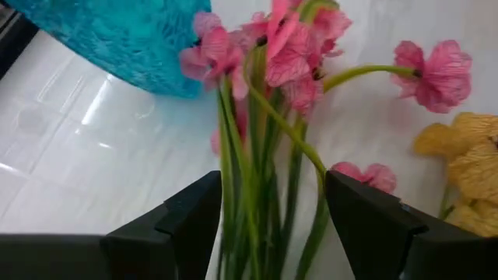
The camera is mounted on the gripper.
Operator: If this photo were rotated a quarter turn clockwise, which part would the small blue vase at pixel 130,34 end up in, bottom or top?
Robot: top
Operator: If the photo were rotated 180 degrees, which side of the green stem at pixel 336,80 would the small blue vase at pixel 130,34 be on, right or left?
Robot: right
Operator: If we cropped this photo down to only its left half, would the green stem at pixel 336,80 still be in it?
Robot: no
